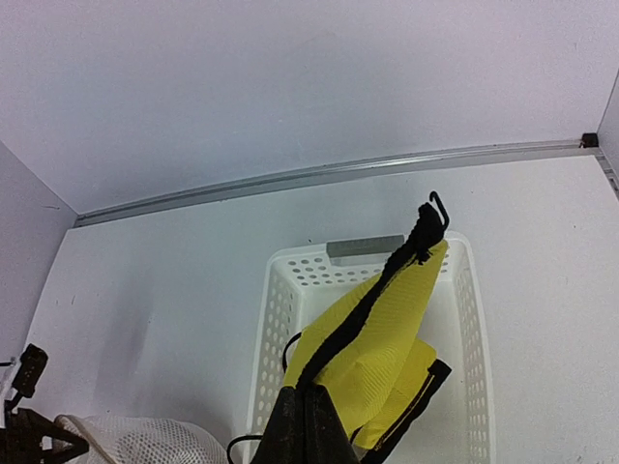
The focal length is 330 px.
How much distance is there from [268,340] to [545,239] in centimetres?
35.3

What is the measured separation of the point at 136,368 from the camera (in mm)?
416

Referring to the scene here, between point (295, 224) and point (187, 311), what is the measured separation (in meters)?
0.200

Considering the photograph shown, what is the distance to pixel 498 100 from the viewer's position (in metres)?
0.395

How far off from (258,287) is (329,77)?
295 millimetres

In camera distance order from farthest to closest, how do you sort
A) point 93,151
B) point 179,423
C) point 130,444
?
point 93,151 > point 179,423 > point 130,444

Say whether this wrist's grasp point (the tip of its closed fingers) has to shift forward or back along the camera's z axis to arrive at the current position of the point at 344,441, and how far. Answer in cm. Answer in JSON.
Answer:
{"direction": "back", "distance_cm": 3.0}

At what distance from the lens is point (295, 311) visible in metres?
0.385

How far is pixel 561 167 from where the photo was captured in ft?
1.259

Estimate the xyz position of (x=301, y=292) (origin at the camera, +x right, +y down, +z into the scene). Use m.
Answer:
(-0.002, 0.073, 0.403)

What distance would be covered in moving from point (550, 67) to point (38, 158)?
0.962 metres

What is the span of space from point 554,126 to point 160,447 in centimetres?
67.4

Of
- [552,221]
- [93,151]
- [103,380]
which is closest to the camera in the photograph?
[552,221]

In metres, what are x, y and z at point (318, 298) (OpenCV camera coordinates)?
(0.019, 0.079, 0.398)

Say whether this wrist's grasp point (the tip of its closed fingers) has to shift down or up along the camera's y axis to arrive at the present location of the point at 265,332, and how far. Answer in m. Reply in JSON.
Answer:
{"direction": "down", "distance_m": 0.045}

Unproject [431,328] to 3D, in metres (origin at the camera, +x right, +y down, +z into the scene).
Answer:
(0.140, 0.104, 0.334)

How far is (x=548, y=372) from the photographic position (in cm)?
26.2

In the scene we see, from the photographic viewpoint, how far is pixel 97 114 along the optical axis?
47.3cm

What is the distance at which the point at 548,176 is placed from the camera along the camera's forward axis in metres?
0.384

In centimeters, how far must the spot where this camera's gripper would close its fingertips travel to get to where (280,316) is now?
25.8

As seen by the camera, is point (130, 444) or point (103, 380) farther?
point (103, 380)

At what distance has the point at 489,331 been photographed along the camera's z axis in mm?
312

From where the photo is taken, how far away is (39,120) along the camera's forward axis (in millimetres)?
477

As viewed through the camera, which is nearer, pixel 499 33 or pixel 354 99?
pixel 499 33

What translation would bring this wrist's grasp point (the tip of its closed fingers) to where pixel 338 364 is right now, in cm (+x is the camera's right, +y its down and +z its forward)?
(1.1, -0.9, 0.6)

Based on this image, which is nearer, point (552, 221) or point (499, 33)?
point (499, 33)

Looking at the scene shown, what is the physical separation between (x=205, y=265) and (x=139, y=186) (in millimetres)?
277
